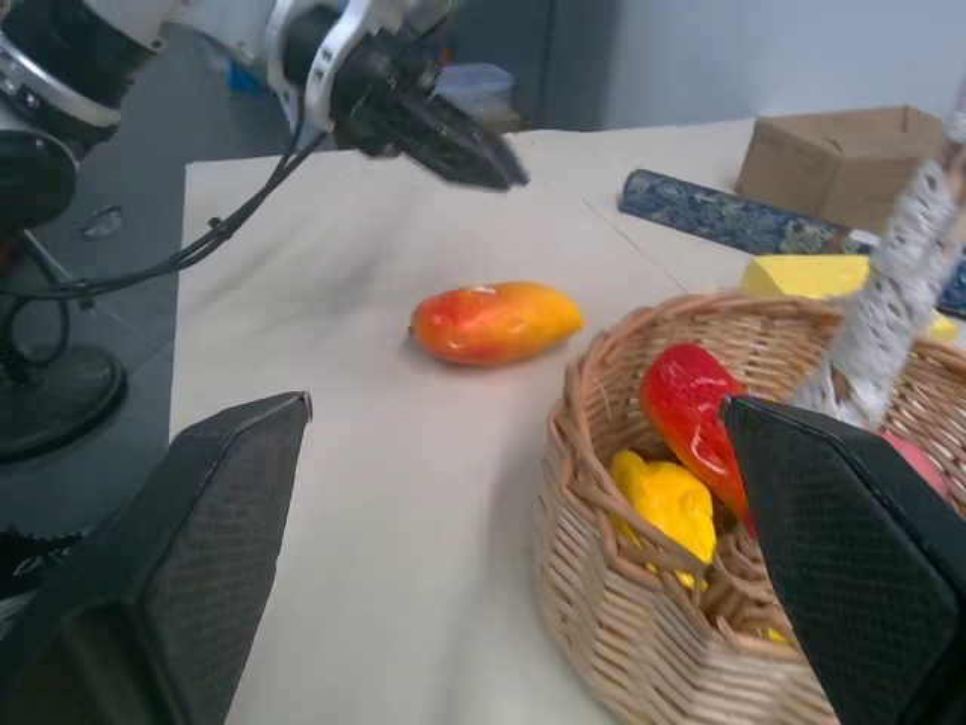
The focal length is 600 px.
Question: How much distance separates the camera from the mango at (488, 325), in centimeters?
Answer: It's 36.3 centimeters away.

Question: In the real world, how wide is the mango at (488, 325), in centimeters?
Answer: My estimate is 5.1 centimeters.

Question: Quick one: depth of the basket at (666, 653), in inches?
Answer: It's 7.6 inches away.

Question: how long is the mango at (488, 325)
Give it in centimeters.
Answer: It measures roughly 10.8 centimeters.

